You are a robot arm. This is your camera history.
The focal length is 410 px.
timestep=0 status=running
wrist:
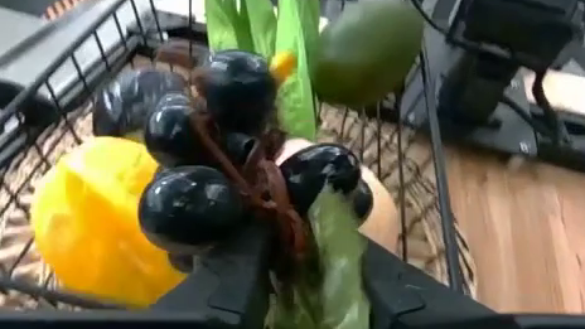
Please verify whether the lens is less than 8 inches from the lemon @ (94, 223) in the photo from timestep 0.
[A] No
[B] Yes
B
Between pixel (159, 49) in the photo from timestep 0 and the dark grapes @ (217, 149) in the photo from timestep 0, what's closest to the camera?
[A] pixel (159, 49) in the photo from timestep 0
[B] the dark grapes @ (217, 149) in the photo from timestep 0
B
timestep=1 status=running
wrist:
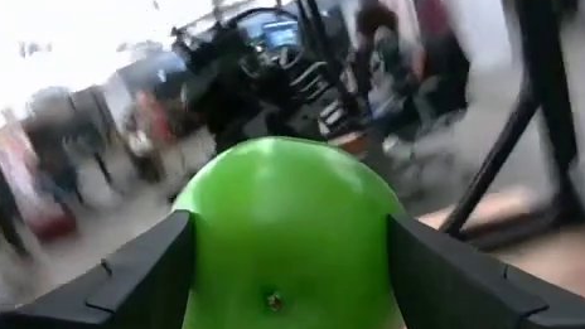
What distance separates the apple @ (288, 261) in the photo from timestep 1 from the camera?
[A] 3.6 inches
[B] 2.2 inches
A
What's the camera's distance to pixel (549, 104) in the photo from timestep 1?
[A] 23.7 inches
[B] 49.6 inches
A
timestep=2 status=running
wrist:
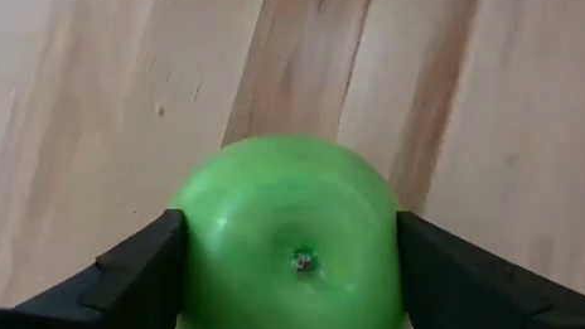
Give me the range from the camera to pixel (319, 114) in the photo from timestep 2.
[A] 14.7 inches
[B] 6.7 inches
B
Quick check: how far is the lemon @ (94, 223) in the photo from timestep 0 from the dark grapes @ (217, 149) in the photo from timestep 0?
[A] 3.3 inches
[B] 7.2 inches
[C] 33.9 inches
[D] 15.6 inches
A
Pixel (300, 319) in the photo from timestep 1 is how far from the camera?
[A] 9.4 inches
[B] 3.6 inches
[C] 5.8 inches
B
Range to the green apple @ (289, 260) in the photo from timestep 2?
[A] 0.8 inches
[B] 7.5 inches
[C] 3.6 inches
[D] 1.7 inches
C
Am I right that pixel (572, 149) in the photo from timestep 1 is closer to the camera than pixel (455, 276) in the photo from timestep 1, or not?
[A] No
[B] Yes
A
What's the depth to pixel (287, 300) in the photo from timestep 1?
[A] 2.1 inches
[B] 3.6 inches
B
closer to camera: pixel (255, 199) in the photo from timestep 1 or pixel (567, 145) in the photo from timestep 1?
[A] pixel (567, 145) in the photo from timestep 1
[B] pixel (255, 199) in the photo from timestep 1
B
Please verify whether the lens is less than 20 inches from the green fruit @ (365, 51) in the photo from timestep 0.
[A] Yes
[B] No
A
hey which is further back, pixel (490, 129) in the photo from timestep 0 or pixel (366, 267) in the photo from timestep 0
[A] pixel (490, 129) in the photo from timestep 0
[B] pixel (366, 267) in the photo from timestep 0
A
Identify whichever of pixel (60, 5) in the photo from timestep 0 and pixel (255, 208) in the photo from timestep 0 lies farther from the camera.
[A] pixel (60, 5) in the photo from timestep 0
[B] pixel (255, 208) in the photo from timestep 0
A
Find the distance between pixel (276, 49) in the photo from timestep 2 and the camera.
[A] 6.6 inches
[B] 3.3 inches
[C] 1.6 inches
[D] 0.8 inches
A
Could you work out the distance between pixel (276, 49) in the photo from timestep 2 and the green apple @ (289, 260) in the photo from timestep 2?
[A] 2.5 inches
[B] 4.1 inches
B
